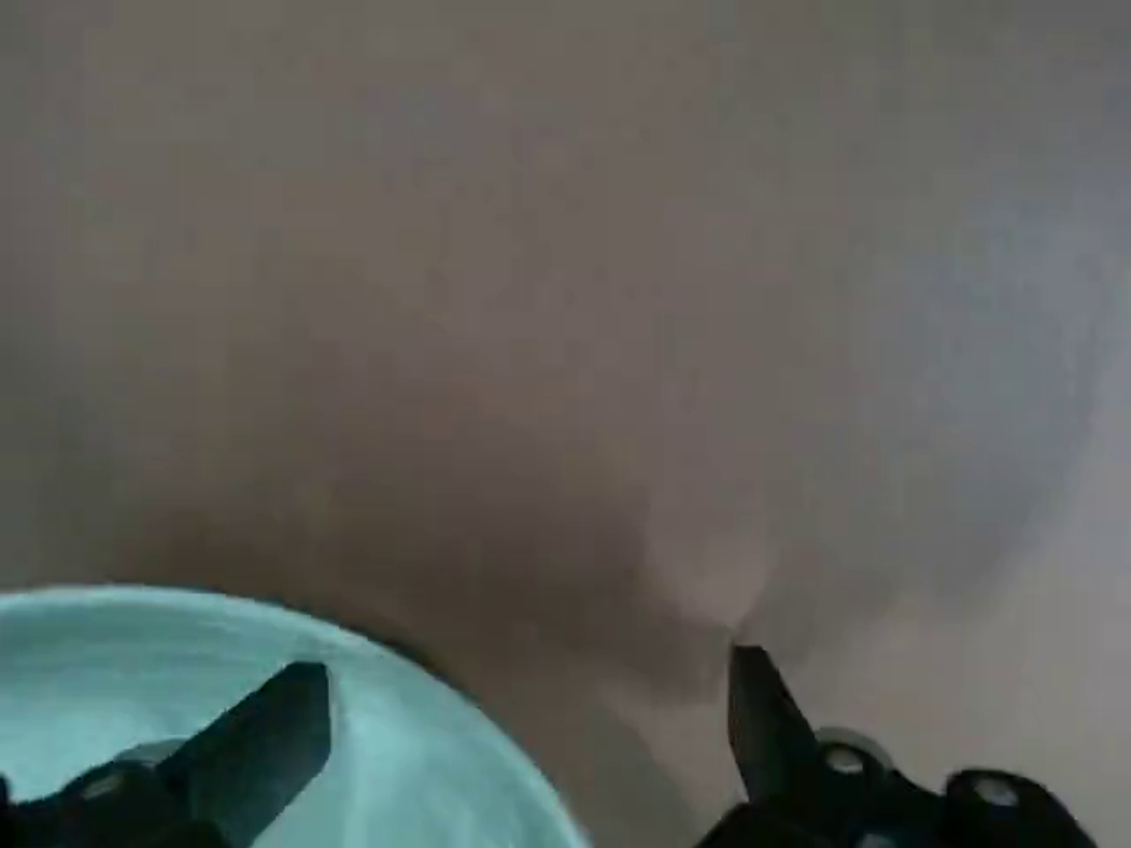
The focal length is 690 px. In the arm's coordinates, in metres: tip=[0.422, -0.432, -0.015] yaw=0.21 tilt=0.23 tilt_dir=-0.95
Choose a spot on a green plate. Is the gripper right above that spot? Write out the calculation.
Green plate: pixel (416, 751)
Going straight down, the gripper lands at: (532, 656)
Offset right in the image: about -0.025 m
Offset up in the image: about -0.014 m
Image right, in the arm's axes = (cos(yaw), sin(yaw)) = (cos(0.21), sin(0.21)) = (0.978, 0.208)
Image up, in the arm's axes = (-sin(yaw), cos(yaw)) = (-0.208, 0.978)
Move = offset right * image right + offset up * image up = -0.025 * (0.978, 0.208) + (-0.014) * (-0.208, 0.978) = (-0.022, -0.019) m
Goal = tip + move = (0.422, -0.432) + (-0.022, -0.019) = (0.400, -0.451) m
Length of the move = sqrt((-0.022)^2 + (-0.019)^2) = 0.029 m
Lined up (within 0.02 m)? 0.029 >= 0.02, so no
